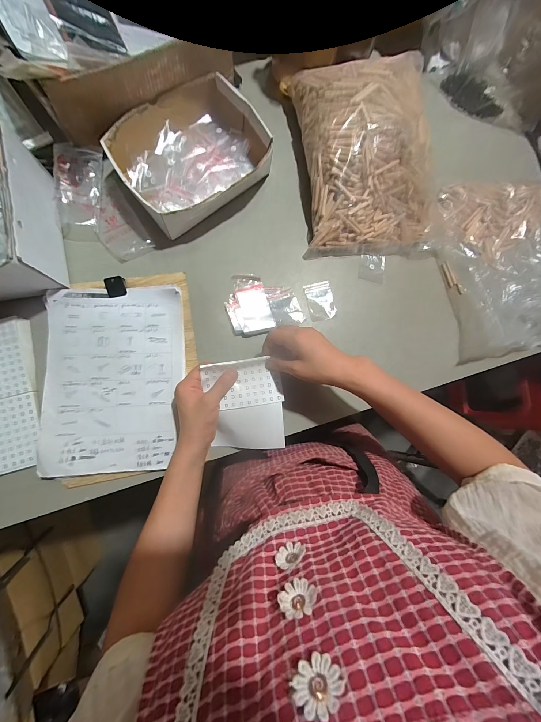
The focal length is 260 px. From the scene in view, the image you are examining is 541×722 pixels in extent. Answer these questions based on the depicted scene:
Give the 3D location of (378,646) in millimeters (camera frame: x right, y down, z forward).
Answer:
(62, 164, 149)

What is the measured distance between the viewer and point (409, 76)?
46.2cm

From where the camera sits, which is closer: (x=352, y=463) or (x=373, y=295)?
(x=352, y=463)

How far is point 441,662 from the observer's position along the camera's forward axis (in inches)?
5.52

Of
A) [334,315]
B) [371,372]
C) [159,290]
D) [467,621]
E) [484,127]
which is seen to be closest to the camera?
[467,621]

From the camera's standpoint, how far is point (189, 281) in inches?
18.04

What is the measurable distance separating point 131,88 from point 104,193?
155 mm

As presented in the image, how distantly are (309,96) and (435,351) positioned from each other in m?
0.518

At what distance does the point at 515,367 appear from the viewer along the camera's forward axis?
100.6 centimetres

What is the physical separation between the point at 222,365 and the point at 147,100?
0.449 meters

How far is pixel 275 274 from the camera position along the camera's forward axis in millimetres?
480

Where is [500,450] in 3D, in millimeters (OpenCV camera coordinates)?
(281, 109, 317)

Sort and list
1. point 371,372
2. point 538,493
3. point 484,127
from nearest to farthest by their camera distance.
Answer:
point 538,493
point 371,372
point 484,127

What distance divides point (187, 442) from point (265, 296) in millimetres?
274

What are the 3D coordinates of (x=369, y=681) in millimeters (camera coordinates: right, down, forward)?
(53, 172, 140)

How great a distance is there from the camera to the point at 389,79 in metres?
0.442

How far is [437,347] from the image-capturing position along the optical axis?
1.662ft

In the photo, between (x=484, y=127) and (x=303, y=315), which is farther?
(x=484, y=127)

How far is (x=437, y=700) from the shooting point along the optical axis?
5.00 inches

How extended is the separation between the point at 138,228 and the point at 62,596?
117.1 centimetres

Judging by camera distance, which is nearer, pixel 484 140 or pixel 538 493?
pixel 538 493

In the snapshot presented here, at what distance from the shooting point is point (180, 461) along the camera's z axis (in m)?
0.353

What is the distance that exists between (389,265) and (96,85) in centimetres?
54.0
